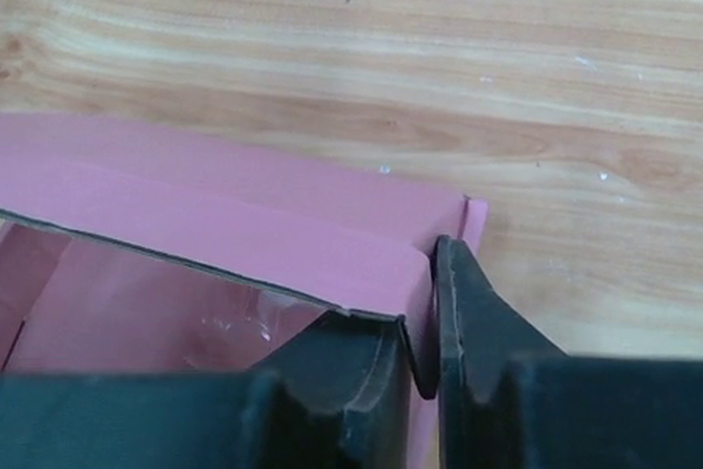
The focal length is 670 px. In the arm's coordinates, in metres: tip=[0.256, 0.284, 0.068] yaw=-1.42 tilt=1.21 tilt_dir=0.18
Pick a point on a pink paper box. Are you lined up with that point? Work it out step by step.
Pink paper box: at (183, 243)
Spot straight below the gripper: (422, 301)
Gap right in the image ≈ -0.024 m
Gap up in the image ≈ -0.007 m, ignoring height (the point only appears above the landing spot because of the viewpoint)
Image right, in the arm's axes = (cos(yaw), sin(yaw)) = (cos(-1.42), sin(-1.42)) = (0.150, -0.989)
Image up, in the arm's axes = (-sin(yaw), cos(yaw)) = (0.989, 0.150)
Move = gap right × image right + gap up × image up = -0.024 × (0.150, -0.989) + (-0.007) × (0.989, 0.150) = (-0.011, 0.023) m
Goal = tip + move = (0.256, 0.284) + (-0.011, 0.023) = (0.245, 0.307) m
Distance to move = √((-0.011)² + 0.023²) = 0.025 m
Lined up (within 0.02 m)? 0.025 ≥ 0.02, so no
